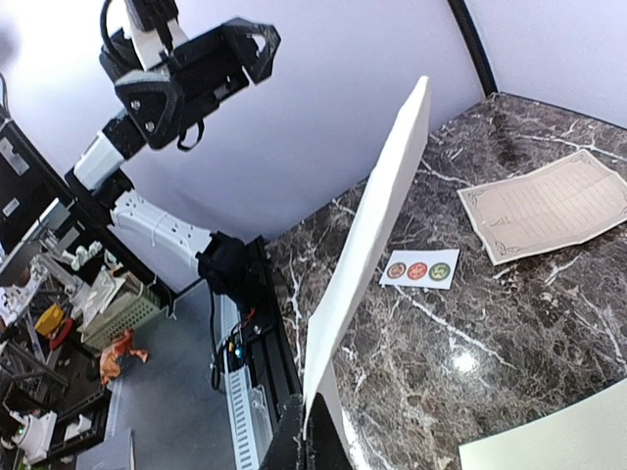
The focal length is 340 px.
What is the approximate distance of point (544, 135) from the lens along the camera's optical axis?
506 millimetres

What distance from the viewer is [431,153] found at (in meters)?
0.67

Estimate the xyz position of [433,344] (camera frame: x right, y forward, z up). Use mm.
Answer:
(158, 377, -133)

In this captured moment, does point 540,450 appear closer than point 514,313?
Yes

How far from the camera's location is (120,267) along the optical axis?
0.88 m

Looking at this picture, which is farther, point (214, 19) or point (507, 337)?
point (214, 19)

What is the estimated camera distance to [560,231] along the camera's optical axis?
352mm

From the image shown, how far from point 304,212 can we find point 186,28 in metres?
0.50

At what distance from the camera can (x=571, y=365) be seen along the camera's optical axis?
0.25 m

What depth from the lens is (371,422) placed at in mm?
345

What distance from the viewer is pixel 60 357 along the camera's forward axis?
9.182 ft

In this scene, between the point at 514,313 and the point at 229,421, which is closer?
the point at 514,313

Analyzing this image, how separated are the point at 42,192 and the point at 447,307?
0.95 metres

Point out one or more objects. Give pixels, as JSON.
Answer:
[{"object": "envelope", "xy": [377, 226]}]

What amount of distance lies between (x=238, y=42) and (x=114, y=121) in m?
0.20

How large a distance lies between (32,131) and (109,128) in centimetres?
43.6

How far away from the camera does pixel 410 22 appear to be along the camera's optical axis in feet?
2.11

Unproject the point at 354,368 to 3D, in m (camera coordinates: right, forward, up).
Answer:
(0.065, 0.414, -0.174)
